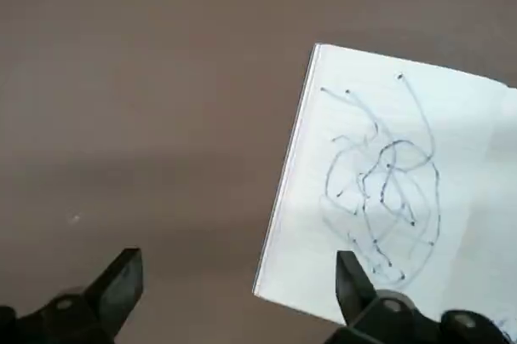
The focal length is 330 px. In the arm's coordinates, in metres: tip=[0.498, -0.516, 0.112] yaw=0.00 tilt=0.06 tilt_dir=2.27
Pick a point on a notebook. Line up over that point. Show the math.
Notebook: at (393, 186)
Going straight down, the gripper lands at: (256, 198)
Error right in the picture ≈ 0.107 m
Error up in the picture ≈ 0.011 m
Picture right, in the arm's axes = (cos(yaw), sin(yaw)) = (cos(0.00), sin(0.00)) = (1.000, 0.000)
Picture up, in the arm's axes = (-sin(yaw), cos(yaw)) = (0.000, 1.000)
Move = error right * picture right + error up * picture up = 0.107 * (1.000, 0.000) + 0.011 * (0.000, 1.000) = (0.107, 0.011) m
Goal = tip + move = (0.498, -0.516) + (0.107, 0.011) = (0.605, -0.505) m
Length of the move = sqrt(0.107^2 + 0.011^2) = 0.108 m
Lined up before the move (within 0.02 m)? 0.108 >= 0.02, so no
